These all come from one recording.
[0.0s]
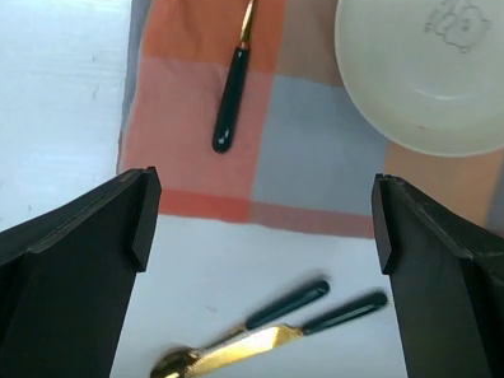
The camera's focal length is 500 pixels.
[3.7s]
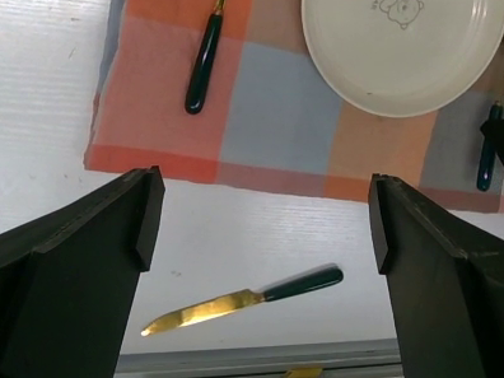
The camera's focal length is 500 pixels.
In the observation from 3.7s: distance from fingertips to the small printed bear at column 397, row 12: 13 inches
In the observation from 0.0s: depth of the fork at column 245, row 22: 14 inches
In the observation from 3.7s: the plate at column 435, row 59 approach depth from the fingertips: 10 inches
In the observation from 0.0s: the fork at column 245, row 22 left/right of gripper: left
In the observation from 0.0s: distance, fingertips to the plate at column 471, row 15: 11 inches
